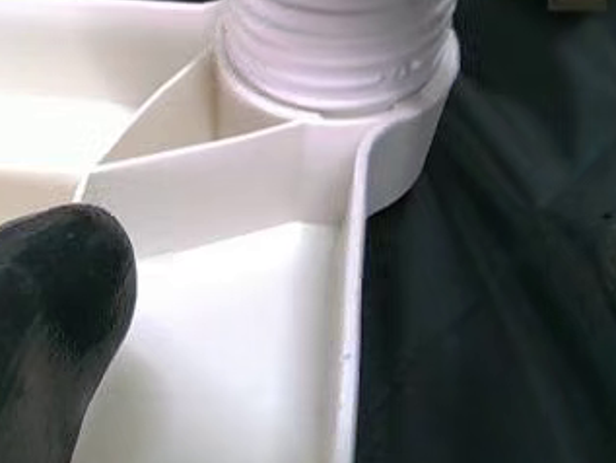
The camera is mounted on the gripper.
Q: Tell me the distance between the camera and point (x=410, y=20). Roughly is fine. Reply in plain English.
A: Point (x=410, y=20) sits about 6 inches away.
Q: Tell me the distance between the camera and point (x=416, y=45). Roughly is fine. Reply in plain English.
A: Point (x=416, y=45) sits about 7 inches away.
Q: Tell me the distance between the camera and point (x=218, y=57). Roughly is fine. Reply in plain English.
A: Point (x=218, y=57) sits about 7 inches away.
Q: Tell me the distance between the camera and point (x=504, y=213). Roughly is fine. Reply in plain English.
A: Point (x=504, y=213) sits about 9 inches away.
Q: Tell me the distance between the camera and point (x=269, y=78). Roughly is fine. Reply in plain English.
A: Point (x=269, y=78) sits about 7 inches away.
